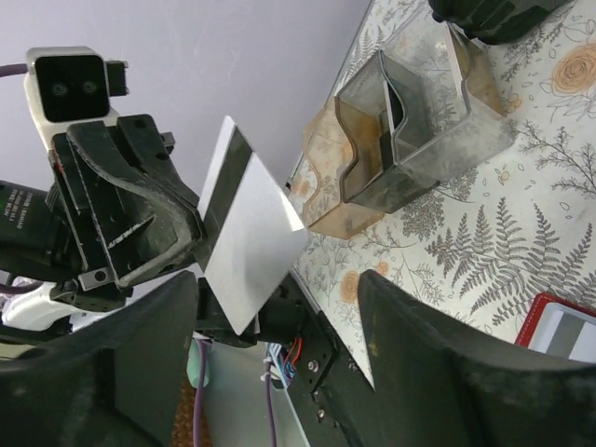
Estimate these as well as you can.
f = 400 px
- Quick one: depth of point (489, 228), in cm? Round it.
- approx. 35 centimeters
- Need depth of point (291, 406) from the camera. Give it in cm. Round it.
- approx. 53 centimeters
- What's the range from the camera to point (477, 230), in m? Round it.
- approx. 0.36 meters
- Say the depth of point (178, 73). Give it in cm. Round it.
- approx. 65 centimeters
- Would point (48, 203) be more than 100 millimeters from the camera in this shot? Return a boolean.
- true
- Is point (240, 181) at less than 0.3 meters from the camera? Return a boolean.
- true
